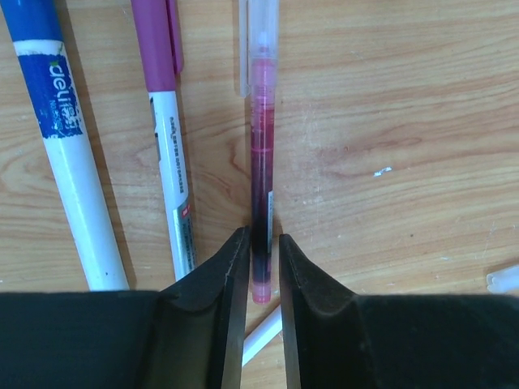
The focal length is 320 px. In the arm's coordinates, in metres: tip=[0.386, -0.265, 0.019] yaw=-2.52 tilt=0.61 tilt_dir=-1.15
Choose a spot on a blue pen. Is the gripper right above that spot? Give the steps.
Blue pen: at (33, 24)
Going straight down, the gripper lands at: (262, 236)
Offset right in the picture ≈ -0.078 m
Offset up in the picture ≈ 0.083 m
Picture right, in the arm's axes = (cos(yaw), sin(yaw)) = (cos(-2.52), sin(-2.52)) = (-0.813, -0.582)
Picture up, in the arm's axes = (-sin(yaw), cos(yaw)) = (0.582, -0.813)
Move = offset right × picture right + offset up × picture up = -0.078 × (-0.813, -0.582) + 0.083 × (0.582, -0.813) = (0.112, -0.022) m
Target = tip + move = (0.386, -0.265) + (0.112, -0.022) = (0.498, -0.287) m
Length of the move = √(0.112² + (-0.022)²) = 0.114 m
Lined up (within 0.02 m)? 0.114 ≥ 0.02, so no
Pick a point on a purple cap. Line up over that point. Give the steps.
Purple cap: at (156, 18)
Going straight down, the gripper lands at: (262, 236)
Offset right in the picture ≈ -0.040 m
Offset up in the picture ≈ 0.088 m
Picture right, in the arm's axes = (cos(yaw), sin(yaw)) = (cos(-2.52), sin(-2.52)) = (-0.813, -0.582)
Picture up, in the arm's axes = (-sin(yaw), cos(yaw)) = (0.582, -0.813)
Move = offset right × picture right + offset up × picture up = -0.040 × (-0.813, -0.582) + 0.088 × (0.582, -0.813) = (0.084, -0.048) m
Target = tip + move = (0.386, -0.265) + (0.084, -0.048) = (0.470, -0.313) m
Length of the move = √(0.084² + (-0.048)²) = 0.097 m
Already lined up (within 0.02 m)? 0.097 ≥ 0.02, so no
